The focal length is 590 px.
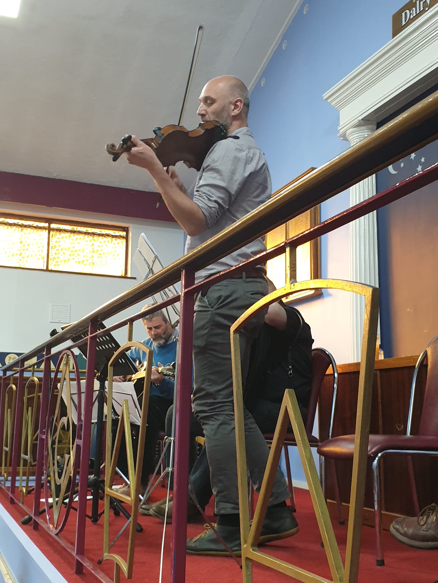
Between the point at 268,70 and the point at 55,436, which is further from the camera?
the point at 268,70

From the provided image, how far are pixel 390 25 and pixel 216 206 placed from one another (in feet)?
8.56

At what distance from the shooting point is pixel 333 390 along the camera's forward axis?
2105 mm

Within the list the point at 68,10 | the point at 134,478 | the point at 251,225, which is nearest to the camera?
the point at 251,225

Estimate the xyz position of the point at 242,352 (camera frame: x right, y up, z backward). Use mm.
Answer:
(56, -148, -1420)

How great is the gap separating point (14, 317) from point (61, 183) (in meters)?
1.55

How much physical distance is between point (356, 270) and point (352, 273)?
5 centimetres

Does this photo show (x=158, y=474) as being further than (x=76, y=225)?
No

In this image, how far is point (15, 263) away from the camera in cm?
639

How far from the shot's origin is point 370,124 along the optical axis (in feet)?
11.9

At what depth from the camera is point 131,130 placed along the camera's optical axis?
19.1 feet

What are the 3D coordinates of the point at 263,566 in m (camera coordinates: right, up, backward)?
(0.11, -0.67, -1.42)

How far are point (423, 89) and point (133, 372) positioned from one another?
2.34 metres

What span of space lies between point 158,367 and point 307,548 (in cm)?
149

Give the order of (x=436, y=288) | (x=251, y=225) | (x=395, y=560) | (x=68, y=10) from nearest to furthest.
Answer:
(x=251, y=225) < (x=395, y=560) < (x=436, y=288) < (x=68, y=10)

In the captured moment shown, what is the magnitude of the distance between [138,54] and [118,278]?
2501mm

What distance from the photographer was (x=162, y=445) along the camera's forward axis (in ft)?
9.53

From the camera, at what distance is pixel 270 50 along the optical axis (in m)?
5.00

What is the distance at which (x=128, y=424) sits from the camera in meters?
1.32

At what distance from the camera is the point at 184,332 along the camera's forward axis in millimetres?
1087

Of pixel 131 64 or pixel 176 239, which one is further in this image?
pixel 176 239

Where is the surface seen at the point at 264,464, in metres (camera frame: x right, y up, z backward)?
(0.11, -0.41, -1.39)

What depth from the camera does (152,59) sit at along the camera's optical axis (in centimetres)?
511
